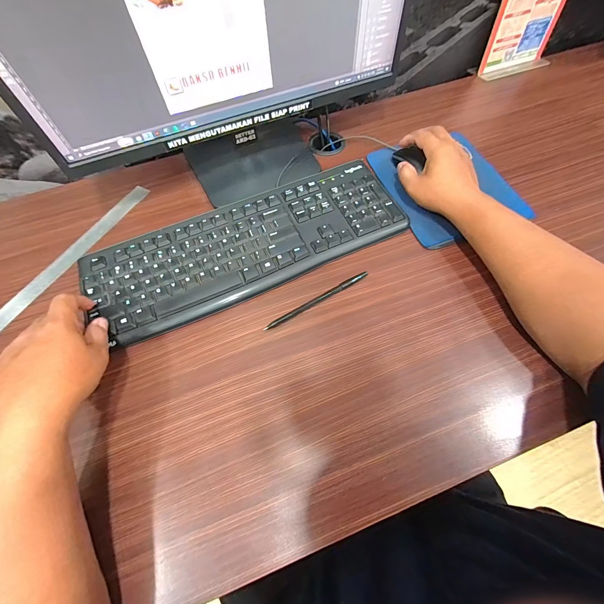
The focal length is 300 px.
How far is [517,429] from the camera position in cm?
30.3

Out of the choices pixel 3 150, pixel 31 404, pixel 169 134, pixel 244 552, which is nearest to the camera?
pixel 31 404

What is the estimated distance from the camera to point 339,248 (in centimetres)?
40.1

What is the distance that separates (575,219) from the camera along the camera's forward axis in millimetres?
448

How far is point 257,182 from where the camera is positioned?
1.553ft

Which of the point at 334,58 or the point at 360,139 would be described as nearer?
the point at 334,58

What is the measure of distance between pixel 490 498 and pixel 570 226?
1.431 ft

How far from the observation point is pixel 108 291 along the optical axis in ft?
1.226

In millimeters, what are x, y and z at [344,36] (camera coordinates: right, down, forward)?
(57, -359, 402)

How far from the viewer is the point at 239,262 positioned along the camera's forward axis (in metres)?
0.389

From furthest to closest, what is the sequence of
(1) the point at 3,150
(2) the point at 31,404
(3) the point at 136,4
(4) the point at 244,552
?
(1) the point at 3,150, (3) the point at 136,4, (4) the point at 244,552, (2) the point at 31,404

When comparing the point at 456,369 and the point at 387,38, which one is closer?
the point at 456,369

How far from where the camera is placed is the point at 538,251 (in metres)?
0.325

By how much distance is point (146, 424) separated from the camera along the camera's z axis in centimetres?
32.1

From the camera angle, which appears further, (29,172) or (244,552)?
(29,172)

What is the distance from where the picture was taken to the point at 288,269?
38.7cm

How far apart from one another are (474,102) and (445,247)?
16.50 inches

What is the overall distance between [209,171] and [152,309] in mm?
262

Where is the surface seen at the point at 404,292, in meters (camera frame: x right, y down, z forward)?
(0.131, -0.012, 0.379)

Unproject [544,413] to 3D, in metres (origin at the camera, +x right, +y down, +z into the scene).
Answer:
(0.254, 0.117, 0.310)

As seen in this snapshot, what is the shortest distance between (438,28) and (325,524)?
0.779 m

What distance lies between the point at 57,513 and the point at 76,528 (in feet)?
0.075

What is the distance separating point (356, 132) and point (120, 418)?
0.588m
